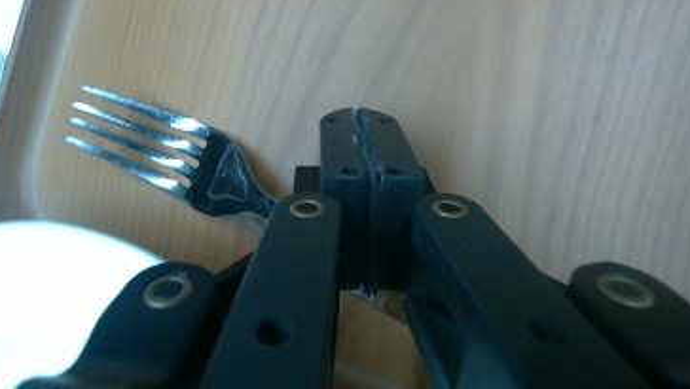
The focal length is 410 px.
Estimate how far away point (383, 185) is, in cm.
8.0
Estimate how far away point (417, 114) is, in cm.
10.8
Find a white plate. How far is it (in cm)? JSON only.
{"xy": [27, 277], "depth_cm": 10.8}
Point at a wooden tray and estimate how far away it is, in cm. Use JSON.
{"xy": [535, 44], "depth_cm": 10.0}
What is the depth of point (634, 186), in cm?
9.1
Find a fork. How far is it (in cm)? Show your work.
Location: (222, 192)
Edges: (157, 185), (192, 117)
Size in pixels = √((192 − 157)² + (185 − 117)²) = 76 px
True size ≈ 2.4 cm
Distance from the camera = focal length × true size / size in pixels = 410 × 2.4 / 76 = 12.9 cm
